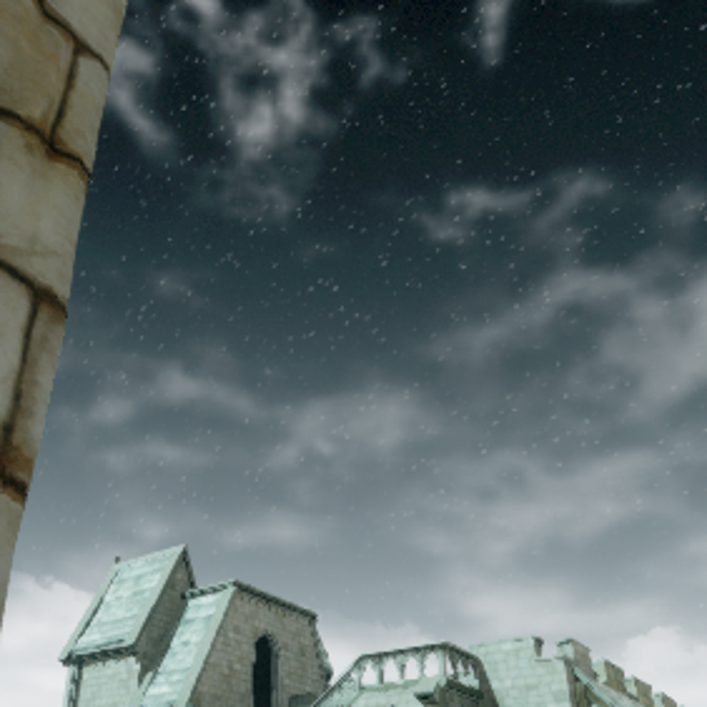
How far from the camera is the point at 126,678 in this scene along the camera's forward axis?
34801mm

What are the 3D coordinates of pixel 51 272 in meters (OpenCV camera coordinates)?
(-0.45, -0.11, 1.16)

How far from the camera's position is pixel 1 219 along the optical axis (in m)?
1.12

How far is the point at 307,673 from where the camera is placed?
39199 mm

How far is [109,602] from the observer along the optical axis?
39.3 m

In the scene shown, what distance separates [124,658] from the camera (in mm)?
35508

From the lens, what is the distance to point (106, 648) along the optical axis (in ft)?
118

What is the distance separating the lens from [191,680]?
32586mm

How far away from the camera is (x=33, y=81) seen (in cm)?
128

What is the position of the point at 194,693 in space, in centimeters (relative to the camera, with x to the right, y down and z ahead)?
(-682, 1451, 3218)

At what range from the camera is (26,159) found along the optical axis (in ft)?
3.94
